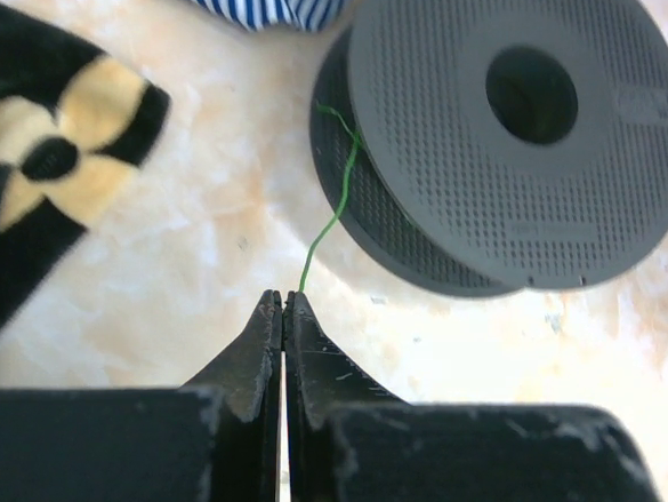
Looking at point (41,328) and point (396,366), what sits nearer the lens is point (41,328).
The distance from the camera to point (610,12) is 11.1 inches.
Given point (493,302) and point (544,57), the farther one from the lens is point (493,302).
The picture puts point (510,348) at a depth of 12.1 inches.
The camera sees point (645,97) at a depth of 11.1 inches.
The Euclidean distance from point (41,328) to point (396,366) measures 7.3 inches.
The distance of point (645,97) from point (544,57) is about 2.5 inches.
